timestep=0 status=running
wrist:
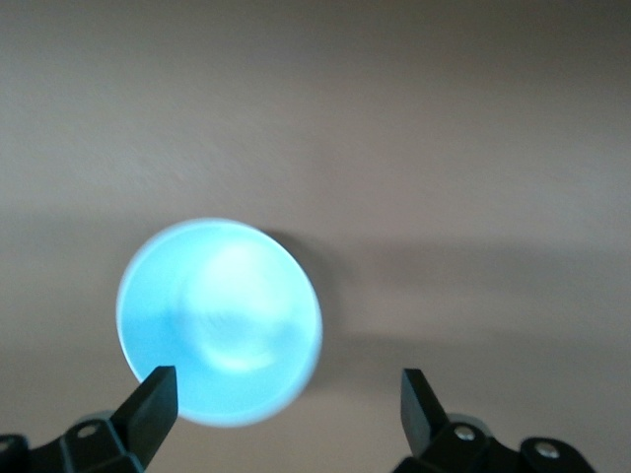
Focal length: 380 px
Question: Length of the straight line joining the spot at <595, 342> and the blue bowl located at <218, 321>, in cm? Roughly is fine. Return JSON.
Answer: {"value_cm": 25}

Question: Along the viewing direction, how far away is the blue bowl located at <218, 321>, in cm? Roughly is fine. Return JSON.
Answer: {"value_cm": 26}

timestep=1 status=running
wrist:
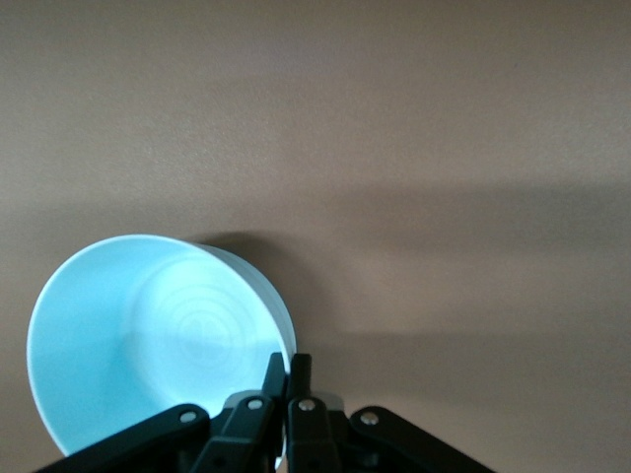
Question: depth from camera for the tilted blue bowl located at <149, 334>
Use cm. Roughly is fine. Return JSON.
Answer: {"value_cm": 19}

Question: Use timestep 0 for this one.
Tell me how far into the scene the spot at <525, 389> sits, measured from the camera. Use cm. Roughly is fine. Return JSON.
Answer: {"value_cm": 25}

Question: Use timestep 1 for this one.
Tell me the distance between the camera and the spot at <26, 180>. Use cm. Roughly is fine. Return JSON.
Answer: {"value_cm": 20}

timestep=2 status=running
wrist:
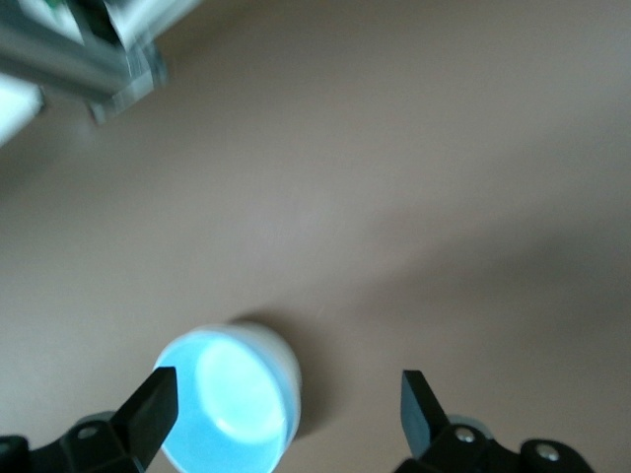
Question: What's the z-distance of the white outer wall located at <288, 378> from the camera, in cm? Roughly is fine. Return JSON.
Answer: {"value_cm": 28}

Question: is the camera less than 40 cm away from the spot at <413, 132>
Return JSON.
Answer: {"value": true}

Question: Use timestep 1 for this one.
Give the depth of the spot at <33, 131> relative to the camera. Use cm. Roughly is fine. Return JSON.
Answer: {"value_cm": 19}

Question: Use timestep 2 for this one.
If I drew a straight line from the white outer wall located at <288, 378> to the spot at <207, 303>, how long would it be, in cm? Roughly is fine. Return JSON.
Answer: {"value_cm": 11}

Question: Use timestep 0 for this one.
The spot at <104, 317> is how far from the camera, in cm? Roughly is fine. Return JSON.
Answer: {"value_cm": 27}

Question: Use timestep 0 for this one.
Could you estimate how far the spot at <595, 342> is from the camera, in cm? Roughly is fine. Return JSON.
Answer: {"value_cm": 25}

